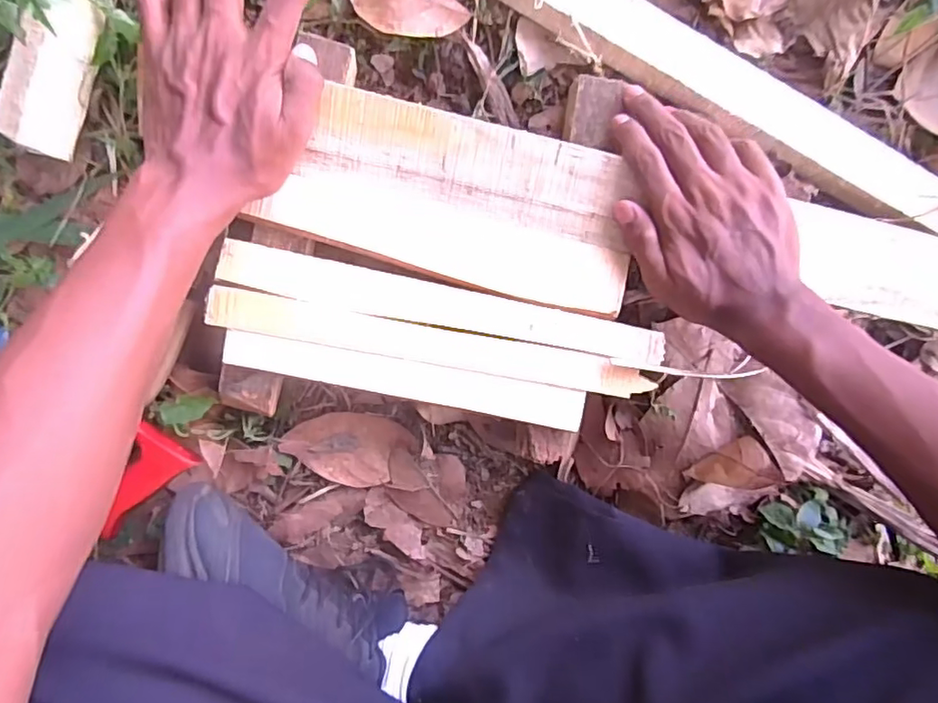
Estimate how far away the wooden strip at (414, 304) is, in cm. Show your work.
Edge pixels: (219, 259), (662, 355)
Actual size ~ 30.7 cm
Size in the image = sqrt((662 - 219)**2 + (355 - 259)**2) = 453 px
Focal length ~ 580 px
Depth = focal length * actual size / size in the image = 580 * 30.7 / 453 = 39.3 cm
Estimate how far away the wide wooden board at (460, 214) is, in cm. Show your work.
Edge pixels: (251, 206), (622, 301)
Actual size ~ 25.3 cm
Size in the image = sqrt((622 - 251)**2 + (301 - 206)**2) = 383 px
Depth = focal length * actual size / size in the image = 580 * 25.3 / 383 = 38.3 cm
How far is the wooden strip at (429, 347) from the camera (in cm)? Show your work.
Edge pixels: (206, 303), (654, 388)
Actual size ~ 31.2 cm
Size in the image = sqrt((654 - 206)**2 + (388 - 303)**2) = 456 px
Depth = focal length * actual size / size in the image = 580 * 31.2 / 456 = 39.7 cm
